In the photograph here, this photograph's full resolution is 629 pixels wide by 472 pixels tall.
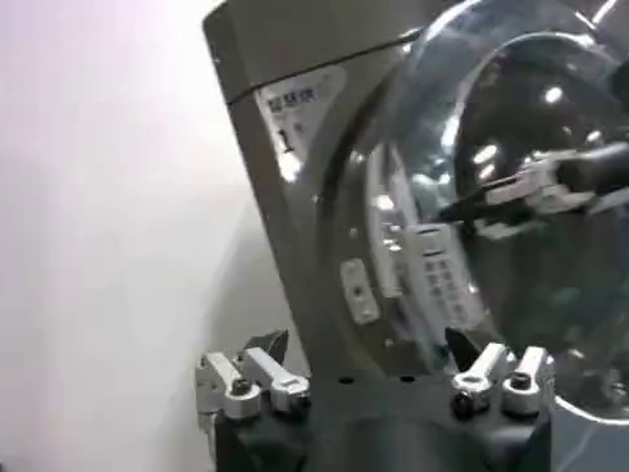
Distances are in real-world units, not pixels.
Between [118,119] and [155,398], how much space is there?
988 mm

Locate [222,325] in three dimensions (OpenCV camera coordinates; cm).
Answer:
(-31.6, 30.9, 149.7)

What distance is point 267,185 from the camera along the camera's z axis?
0.618 m

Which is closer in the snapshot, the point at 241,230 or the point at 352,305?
the point at 352,305

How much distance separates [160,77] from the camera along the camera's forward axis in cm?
158.5

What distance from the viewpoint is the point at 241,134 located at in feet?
2.078

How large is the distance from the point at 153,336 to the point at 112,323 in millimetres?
148

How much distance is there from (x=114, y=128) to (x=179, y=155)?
253 millimetres

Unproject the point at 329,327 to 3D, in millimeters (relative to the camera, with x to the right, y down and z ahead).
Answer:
(22, 126, 583)

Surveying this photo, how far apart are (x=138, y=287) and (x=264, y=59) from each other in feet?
3.779

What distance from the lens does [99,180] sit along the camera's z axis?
5.102 ft

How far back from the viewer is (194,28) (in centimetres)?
160.2

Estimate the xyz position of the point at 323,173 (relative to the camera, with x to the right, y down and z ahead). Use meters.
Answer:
(0.014, -0.086, 0.586)

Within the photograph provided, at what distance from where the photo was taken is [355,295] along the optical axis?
0.557m

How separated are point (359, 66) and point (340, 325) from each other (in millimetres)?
358

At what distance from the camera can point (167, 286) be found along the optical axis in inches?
59.62

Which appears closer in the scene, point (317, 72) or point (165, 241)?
point (317, 72)

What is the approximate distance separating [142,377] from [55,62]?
1.169 m

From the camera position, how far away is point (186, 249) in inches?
60.06

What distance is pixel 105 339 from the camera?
150.4 centimetres

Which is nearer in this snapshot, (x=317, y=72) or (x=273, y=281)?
(x=317, y=72)
